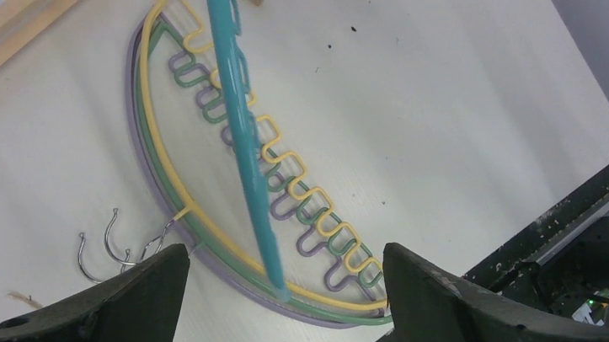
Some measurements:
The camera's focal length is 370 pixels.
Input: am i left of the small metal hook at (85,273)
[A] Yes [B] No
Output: B
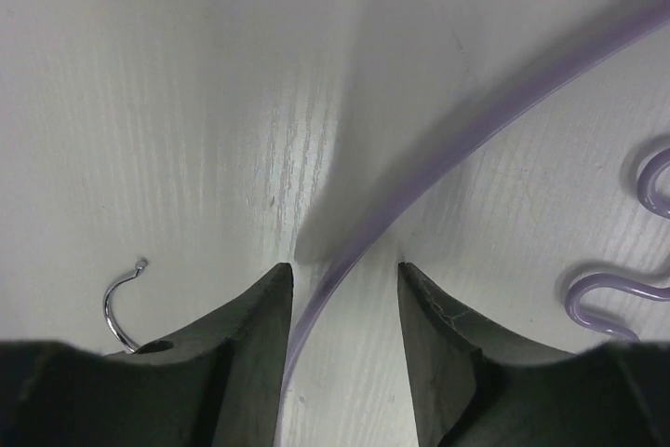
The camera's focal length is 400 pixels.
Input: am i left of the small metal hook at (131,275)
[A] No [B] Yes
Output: A
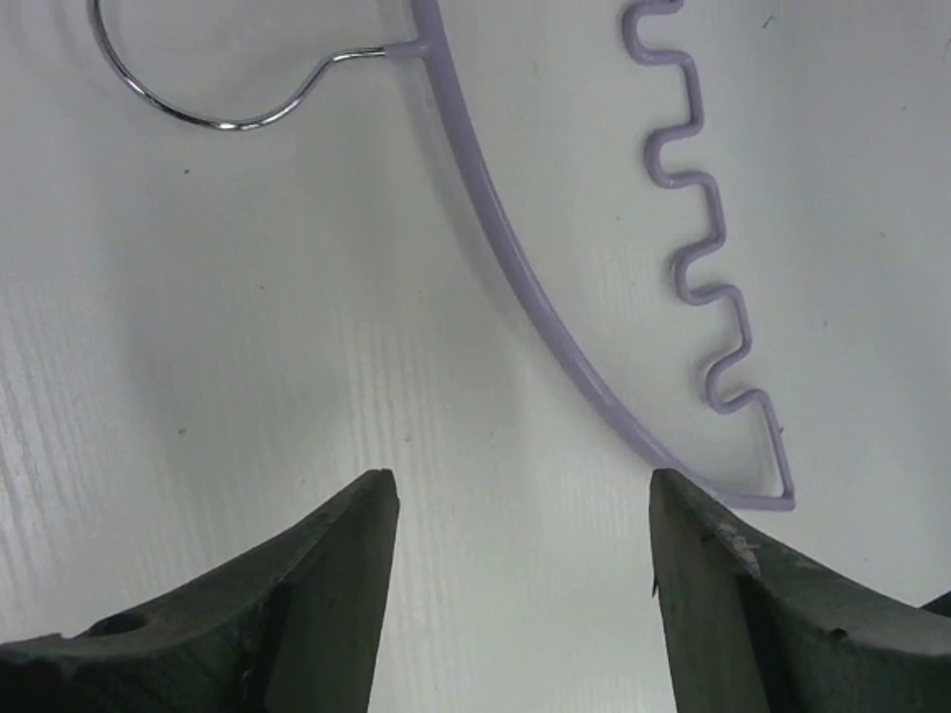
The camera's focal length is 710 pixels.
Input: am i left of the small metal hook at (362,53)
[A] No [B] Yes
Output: A
